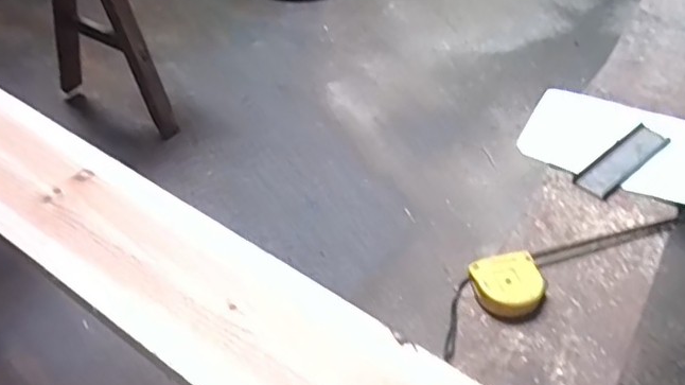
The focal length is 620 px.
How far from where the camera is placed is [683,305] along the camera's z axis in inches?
44.27

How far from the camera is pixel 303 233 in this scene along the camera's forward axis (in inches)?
49.26

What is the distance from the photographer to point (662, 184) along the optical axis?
0.661 meters

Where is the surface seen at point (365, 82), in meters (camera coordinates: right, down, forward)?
(0.063, -0.305, 1.720)

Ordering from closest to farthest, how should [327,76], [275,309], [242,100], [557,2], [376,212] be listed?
[275,309] → [376,212] → [242,100] → [327,76] → [557,2]

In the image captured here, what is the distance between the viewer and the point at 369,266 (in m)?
1.175

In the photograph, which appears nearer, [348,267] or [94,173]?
[94,173]

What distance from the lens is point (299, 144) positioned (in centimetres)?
145.4

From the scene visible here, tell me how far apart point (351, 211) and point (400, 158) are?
22.7 cm

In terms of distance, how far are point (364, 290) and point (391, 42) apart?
978mm

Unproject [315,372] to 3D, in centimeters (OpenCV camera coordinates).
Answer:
(-2.1, 13.7, 47.1)

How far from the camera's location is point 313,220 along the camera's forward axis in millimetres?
1276

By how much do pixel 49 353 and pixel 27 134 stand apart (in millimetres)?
566

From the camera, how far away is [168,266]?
525 mm

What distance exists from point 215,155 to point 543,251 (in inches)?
37.95

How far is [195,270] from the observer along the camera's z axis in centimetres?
51.8

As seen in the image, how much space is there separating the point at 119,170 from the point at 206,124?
0.892m

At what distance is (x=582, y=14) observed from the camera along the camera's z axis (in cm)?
192.3

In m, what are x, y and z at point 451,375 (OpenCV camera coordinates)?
(0.082, 0.139, 0.473)

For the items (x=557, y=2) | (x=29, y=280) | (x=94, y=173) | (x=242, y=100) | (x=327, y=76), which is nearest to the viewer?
(x=94, y=173)

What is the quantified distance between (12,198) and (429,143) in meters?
1.052

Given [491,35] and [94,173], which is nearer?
[94,173]

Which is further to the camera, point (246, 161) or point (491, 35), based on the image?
point (491, 35)
